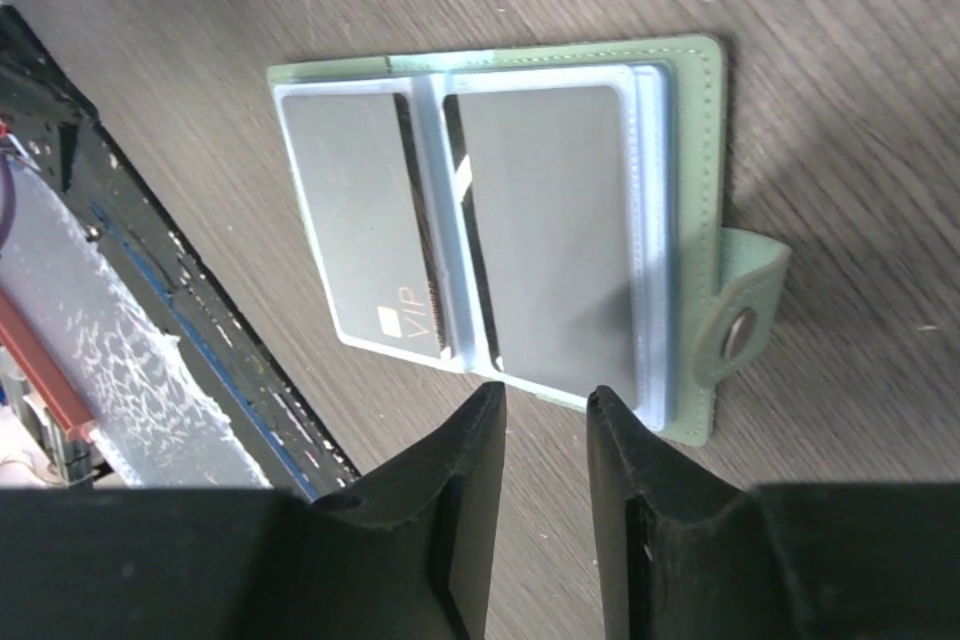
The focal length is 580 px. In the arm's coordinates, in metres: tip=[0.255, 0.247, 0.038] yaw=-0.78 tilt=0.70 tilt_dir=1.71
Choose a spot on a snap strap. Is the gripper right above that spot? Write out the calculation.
Snap strap: at (736, 335)
Spot straight below the gripper: (581, 364)
Offset right in the image: about 0.049 m
Offset up in the image: about 0.037 m
Image right, in the arm's axes = (cos(yaw), sin(yaw)) = (cos(-0.78), sin(-0.78)) = (0.711, -0.703)
Image up, in the arm's axes = (-sin(yaw), cos(yaw)) = (0.703, 0.711)
Move = offset right * image right + offset up * image up = 0.049 * (0.711, -0.703) + 0.037 * (0.703, 0.711) = (0.061, -0.008) m
Target = tip + move = (0.255, 0.247) + (0.061, -0.008) = (0.316, 0.239) m
Distance to move = sqrt(0.061^2 + (-0.008)^2) = 0.062 m
Lined up (within 0.02 m)? 0.062 >= 0.02, so no
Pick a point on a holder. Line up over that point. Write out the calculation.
Holder: at (696, 174)
Spot straight below the gripper: (581, 364)
Offset right in the image: about 0.026 m
Offset up in the image: about 0.057 m
Image right, in the arm's axes = (cos(yaw), sin(yaw)) = (cos(-0.78), sin(-0.78)) = (0.711, -0.703)
Image up, in the arm's axes = (-sin(yaw), cos(yaw)) = (0.703, 0.711)
Move = offset right * image right + offset up * image up = 0.026 * (0.711, -0.703) + 0.057 * (0.703, 0.711) = (0.059, 0.022) m
Target = tip + move = (0.255, 0.247) + (0.059, 0.022) = (0.314, 0.269) m
Distance to move = sqrt(0.059^2 + 0.022^2) = 0.063 m
Lined up already (within 0.02 m)? 0.063 >= 0.02, so no
